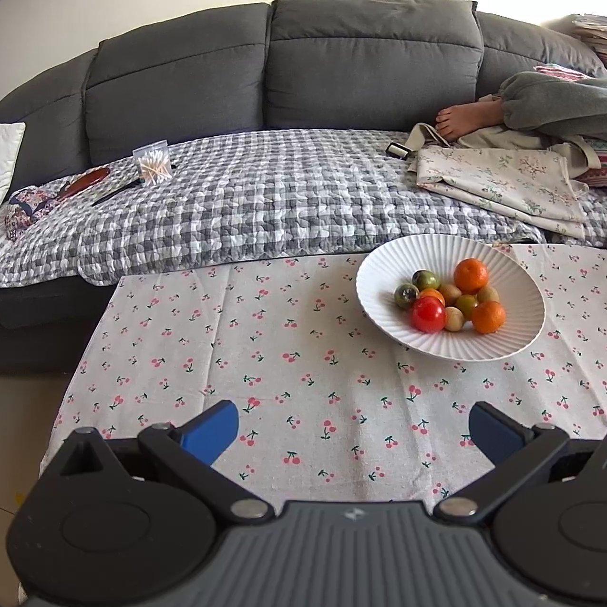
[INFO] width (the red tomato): 0.035 metres
